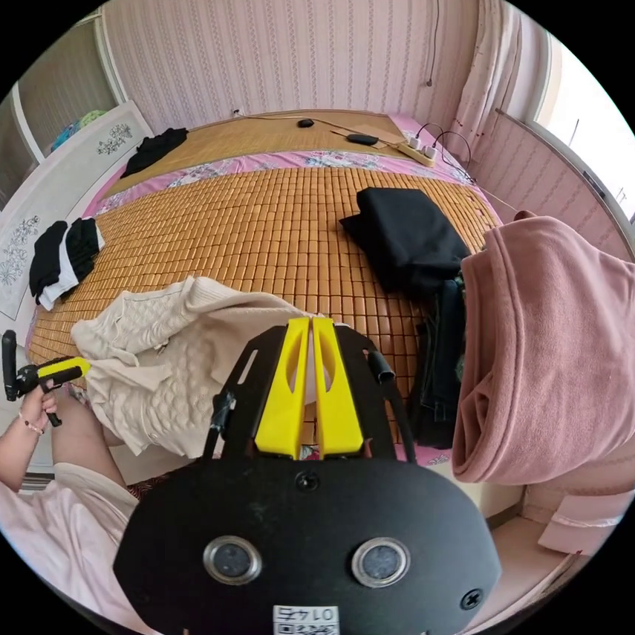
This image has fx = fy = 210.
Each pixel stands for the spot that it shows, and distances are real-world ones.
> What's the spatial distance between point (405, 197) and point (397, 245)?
19.8 cm
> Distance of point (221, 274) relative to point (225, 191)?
40.6 cm
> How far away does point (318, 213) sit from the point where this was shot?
58.6 cm
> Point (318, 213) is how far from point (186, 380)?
56.3 cm
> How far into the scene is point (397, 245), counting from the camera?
44.2 cm
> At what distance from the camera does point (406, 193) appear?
51.1 cm
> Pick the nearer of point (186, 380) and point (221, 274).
point (186, 380)
